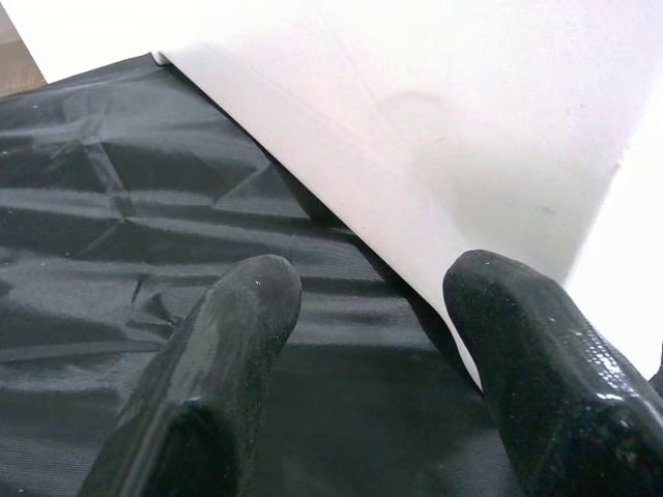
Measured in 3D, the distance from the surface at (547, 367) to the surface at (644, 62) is 6.0 cm.
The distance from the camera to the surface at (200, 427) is 5.7 cm.
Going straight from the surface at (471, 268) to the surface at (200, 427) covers 6.2 cm.
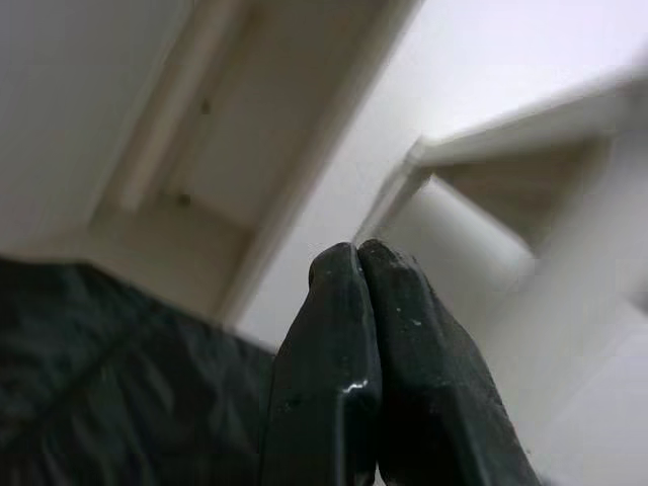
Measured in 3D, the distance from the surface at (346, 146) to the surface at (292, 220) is 17.4 cm.
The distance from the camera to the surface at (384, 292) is 7.0 cm.
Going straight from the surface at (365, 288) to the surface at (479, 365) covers 2.2 cm.
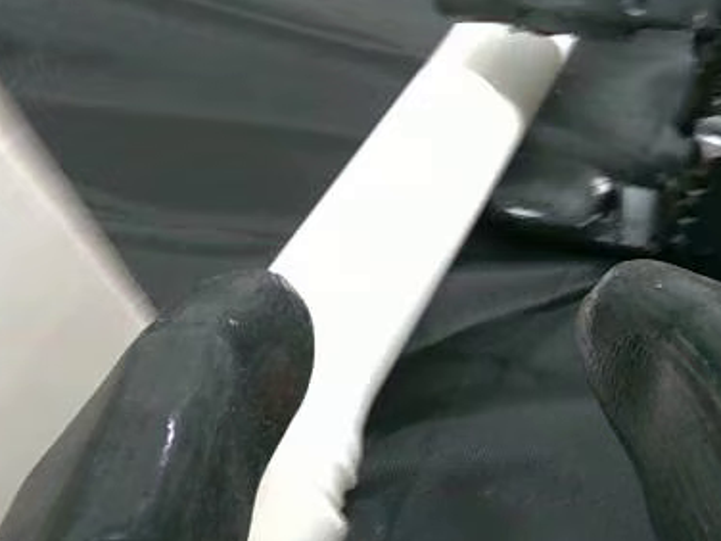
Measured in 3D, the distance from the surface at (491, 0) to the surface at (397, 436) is 11.4 cm.
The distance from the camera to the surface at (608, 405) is 9.5 cm.
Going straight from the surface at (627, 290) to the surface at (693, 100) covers 13.3 cm.
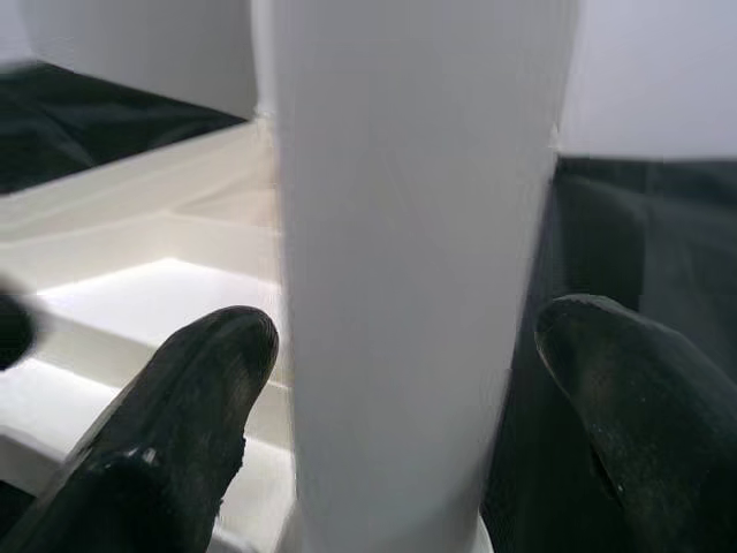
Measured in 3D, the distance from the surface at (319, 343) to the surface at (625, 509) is 4.5 cm.
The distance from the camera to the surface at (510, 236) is 6.1 cm.
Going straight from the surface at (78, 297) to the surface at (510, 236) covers 29.0 cm.
